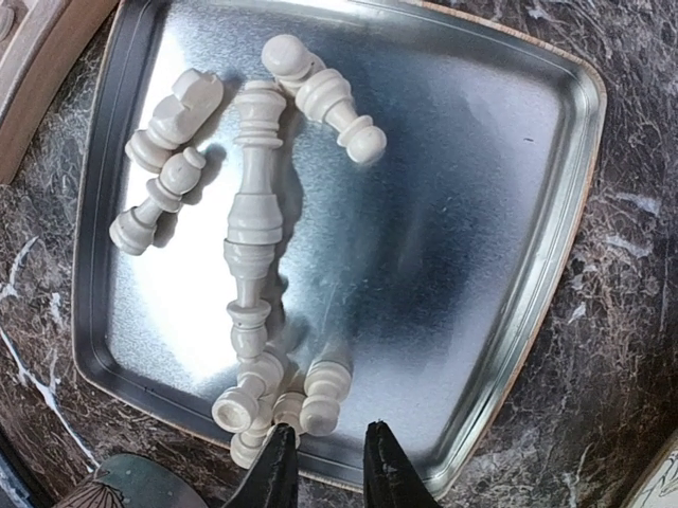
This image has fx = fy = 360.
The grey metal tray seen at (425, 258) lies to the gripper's right.
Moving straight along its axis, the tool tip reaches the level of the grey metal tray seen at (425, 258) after 1.6 inches.
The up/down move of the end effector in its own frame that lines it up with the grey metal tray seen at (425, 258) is 1.5 inches up.
